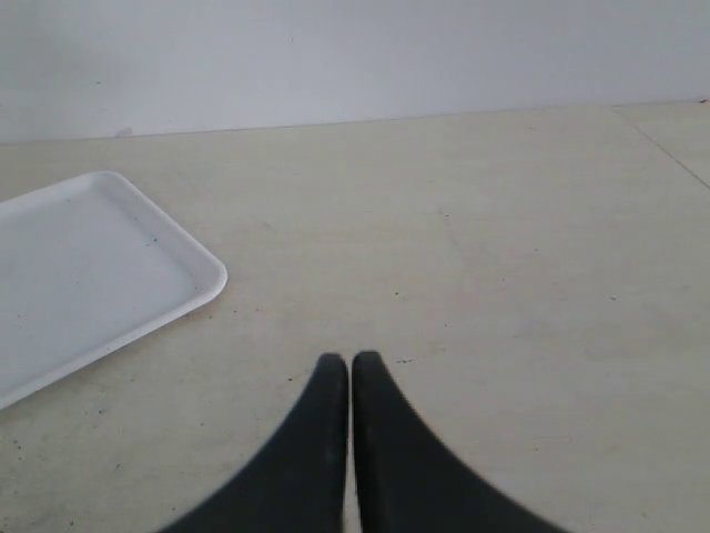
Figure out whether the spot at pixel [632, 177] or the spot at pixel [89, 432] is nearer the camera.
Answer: The spot at pixel [89, 432].
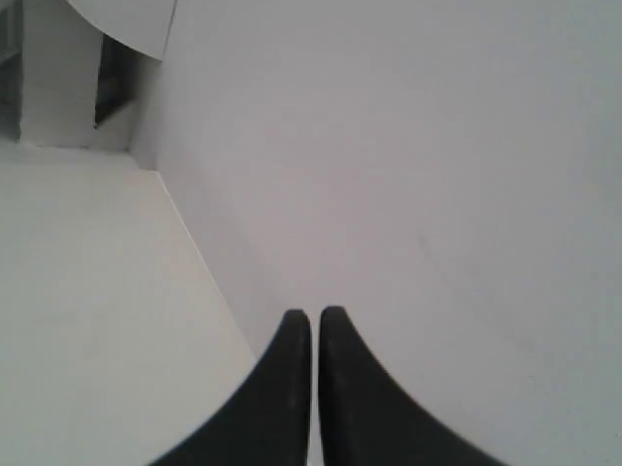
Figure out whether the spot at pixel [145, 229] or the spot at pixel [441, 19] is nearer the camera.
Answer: The spot at pixel [441, 19].
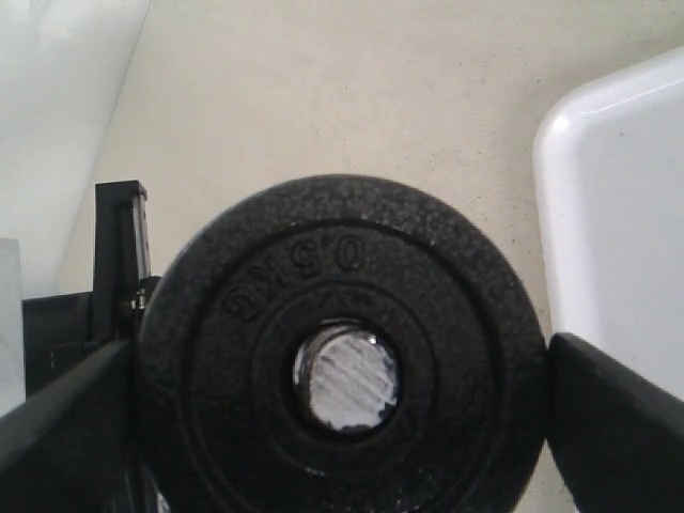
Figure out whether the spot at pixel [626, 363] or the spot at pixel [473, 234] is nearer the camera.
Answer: The spot at pixel [473, 234].
